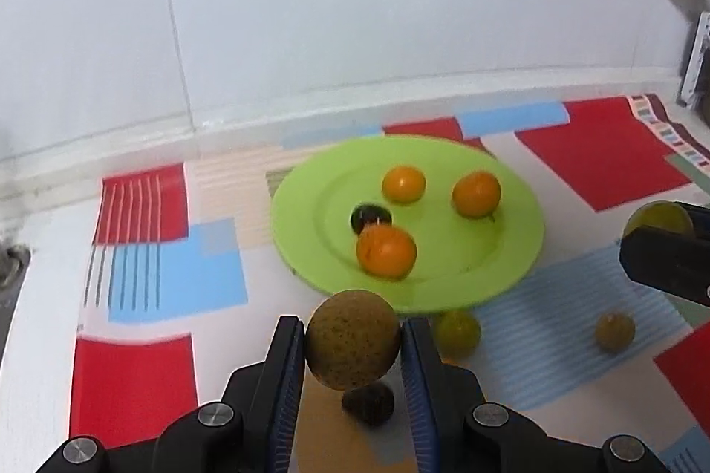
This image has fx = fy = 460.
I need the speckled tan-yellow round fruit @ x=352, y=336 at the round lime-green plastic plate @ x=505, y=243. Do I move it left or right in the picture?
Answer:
Right
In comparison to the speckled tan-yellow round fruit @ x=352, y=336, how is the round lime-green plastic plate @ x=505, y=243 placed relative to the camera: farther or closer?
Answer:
Farther
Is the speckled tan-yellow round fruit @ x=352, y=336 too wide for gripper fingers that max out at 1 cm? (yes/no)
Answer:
Yes
